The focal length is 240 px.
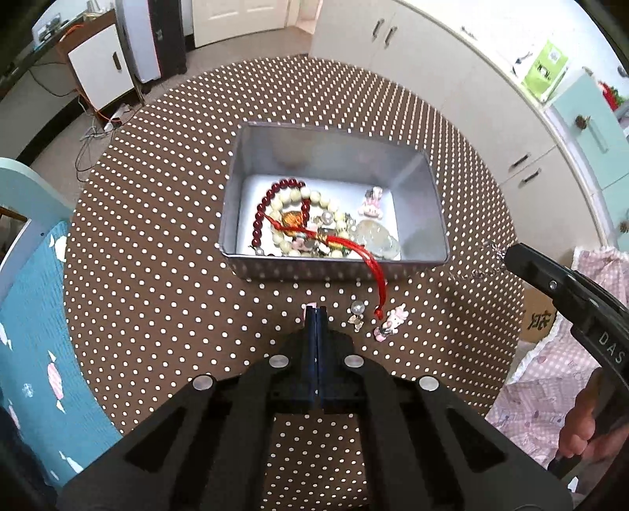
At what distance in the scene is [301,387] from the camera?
0.226 ft

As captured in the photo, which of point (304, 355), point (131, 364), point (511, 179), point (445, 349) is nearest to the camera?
point (304, 355)

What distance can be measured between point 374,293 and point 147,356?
0.19 m

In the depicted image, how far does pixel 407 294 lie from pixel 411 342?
0.04 meters

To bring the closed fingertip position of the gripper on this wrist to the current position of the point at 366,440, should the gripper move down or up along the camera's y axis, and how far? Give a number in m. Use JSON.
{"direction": "down", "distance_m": 0.018}

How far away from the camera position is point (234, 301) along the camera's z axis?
17.1 cm

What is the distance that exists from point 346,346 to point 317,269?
0.07 metres

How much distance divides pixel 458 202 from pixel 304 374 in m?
0.27

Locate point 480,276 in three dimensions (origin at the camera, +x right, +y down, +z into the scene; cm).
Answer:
(18.7, 2.4, 22.8)

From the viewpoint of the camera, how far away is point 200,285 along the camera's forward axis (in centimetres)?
16.9

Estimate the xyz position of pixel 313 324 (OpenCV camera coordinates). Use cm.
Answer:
(-0.1, 3.0, 10.3)

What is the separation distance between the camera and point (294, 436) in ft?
0.49

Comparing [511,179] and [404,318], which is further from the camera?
[511,179]

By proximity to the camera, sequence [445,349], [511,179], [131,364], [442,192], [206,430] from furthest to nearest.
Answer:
1. [511,179]
2. [442,192]
3. [445,349]
4. [131,364]
5. [206,430]

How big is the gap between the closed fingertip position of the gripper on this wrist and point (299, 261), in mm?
33

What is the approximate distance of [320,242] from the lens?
0.586ft

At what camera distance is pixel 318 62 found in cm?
27.2

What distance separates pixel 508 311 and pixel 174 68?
184.4cm

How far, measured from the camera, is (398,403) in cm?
5.7

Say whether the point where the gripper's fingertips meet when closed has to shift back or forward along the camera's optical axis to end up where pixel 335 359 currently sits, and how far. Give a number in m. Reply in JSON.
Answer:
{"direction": "back", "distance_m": 0.049}

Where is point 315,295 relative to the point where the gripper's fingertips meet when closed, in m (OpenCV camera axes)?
(0.001, -0.004, 0.055)

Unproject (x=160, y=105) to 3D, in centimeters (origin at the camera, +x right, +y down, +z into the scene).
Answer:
(-18.3, -17.8, 20.3)

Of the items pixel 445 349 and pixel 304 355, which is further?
pixel 445 349

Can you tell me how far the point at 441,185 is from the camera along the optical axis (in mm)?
248

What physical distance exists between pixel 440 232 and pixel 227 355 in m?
0.18

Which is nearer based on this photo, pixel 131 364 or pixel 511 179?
pixel 131 364

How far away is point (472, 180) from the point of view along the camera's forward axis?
0.27 m
